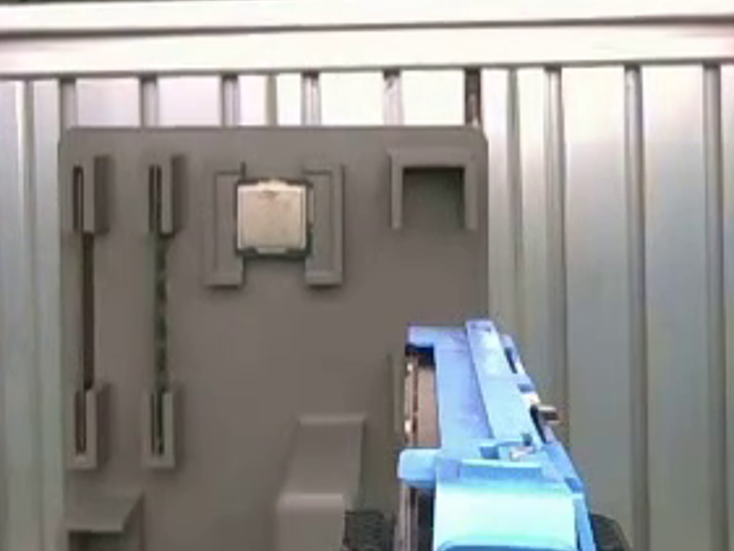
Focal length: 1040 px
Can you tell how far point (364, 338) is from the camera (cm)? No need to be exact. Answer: Close to 51 centimetres.
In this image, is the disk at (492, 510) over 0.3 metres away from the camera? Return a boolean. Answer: False
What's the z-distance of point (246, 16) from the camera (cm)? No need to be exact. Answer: 50 centimetres or so.
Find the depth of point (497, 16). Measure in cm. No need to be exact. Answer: Looks like 50 centimetres.
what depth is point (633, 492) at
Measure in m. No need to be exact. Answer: Approximately 0.53 metres.
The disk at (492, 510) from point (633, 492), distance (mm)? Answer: About 417 millimetres, straight-line.
